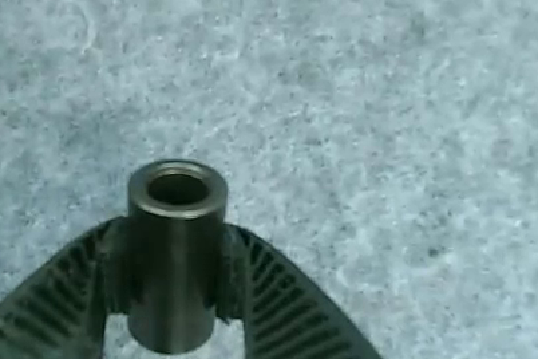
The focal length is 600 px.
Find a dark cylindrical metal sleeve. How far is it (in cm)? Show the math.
Position in the image: (178, 197)
Endpoints: (166, 353), (179, 160)
Size in pixels = sqrt((179 - 166)^2 + (353 - 160)^2) = 193 px
Real size ≈ 3.9 cm
Distance = focal length * real size / size in pixels = 600 * 3.9 / 193 = 12.1 cm
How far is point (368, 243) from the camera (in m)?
0.15
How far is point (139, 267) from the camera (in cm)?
11.4
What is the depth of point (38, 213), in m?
0.16
